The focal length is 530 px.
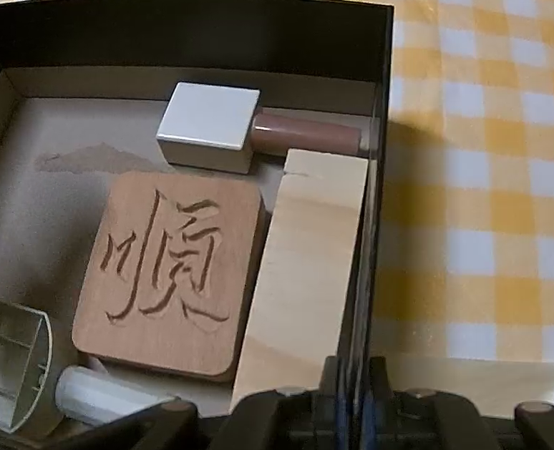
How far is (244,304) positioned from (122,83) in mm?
134

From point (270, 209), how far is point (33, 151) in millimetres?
133

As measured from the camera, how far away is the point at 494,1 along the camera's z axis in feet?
0.903

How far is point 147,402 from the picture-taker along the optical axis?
0.176 meters

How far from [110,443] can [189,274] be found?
0.414 feet

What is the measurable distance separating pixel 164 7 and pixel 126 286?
114 mm

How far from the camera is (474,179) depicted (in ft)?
0.751

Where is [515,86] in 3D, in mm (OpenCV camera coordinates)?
(121, -73, 248)

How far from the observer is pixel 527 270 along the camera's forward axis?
0.685ft

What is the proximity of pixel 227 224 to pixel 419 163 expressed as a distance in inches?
3.67

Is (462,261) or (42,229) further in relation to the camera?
(42,229)

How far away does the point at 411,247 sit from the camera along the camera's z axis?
0.717ft

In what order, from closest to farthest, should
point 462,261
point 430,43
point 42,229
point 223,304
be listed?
1. point 223,304
2. point 462,261
3. point 42,229
4. point 430,43

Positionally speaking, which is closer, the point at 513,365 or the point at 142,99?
the point at 513,365

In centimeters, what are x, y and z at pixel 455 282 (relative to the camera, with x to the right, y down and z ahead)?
(7.3, 2.4, 21.0)

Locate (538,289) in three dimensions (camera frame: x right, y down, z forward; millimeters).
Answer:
(110, 27, 205)

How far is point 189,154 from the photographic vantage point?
0.762ft

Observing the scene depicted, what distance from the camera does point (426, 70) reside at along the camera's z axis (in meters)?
0.256

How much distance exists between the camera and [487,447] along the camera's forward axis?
0.067 m

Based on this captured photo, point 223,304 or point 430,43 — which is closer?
point 223,304

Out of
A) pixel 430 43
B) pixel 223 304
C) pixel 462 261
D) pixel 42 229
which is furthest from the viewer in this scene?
pixel 430 43

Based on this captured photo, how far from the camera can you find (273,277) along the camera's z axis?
0.196 metres

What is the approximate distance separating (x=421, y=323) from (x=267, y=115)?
0.109m
